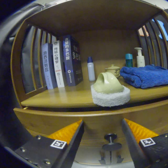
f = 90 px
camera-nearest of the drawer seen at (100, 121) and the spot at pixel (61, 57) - the drawer seen at (100, 121)
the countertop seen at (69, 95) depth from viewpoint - 25.2 cm
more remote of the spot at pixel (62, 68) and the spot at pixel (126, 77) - the spot at pixel (62, 68)
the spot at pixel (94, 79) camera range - 42.0 cm
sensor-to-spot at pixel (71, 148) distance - 6.5 cm
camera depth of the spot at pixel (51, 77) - 38.0 cm
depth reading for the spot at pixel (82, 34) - 46.8 cm
